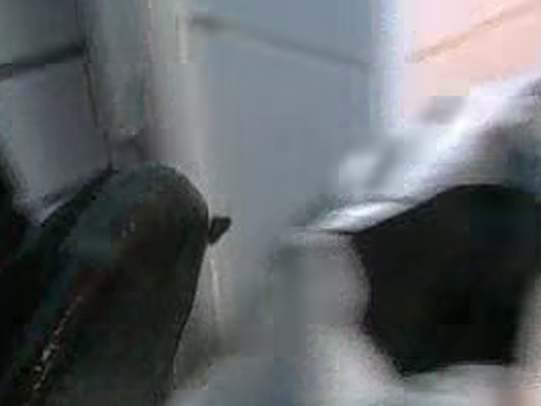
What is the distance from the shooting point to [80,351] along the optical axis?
0.229ft

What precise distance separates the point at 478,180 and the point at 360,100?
4.91 inches

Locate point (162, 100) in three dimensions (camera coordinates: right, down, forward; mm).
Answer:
(-56, -54, 447)

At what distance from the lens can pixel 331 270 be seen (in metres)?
0.16

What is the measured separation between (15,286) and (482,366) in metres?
0.11

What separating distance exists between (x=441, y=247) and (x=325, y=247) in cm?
3.9

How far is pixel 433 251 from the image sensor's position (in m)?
0.19

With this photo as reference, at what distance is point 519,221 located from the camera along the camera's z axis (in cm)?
19.9

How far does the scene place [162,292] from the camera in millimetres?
90

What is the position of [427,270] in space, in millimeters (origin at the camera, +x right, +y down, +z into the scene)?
(35, 15, 185)

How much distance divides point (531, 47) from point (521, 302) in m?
0.28

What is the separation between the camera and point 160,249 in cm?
8.8

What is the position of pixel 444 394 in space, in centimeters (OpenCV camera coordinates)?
(3.3, 3.7, 15.9)

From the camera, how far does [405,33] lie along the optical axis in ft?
1.13

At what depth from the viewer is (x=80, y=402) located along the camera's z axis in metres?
0.07

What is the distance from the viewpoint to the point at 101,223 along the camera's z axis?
0.269ft

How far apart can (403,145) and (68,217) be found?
22.6 cm
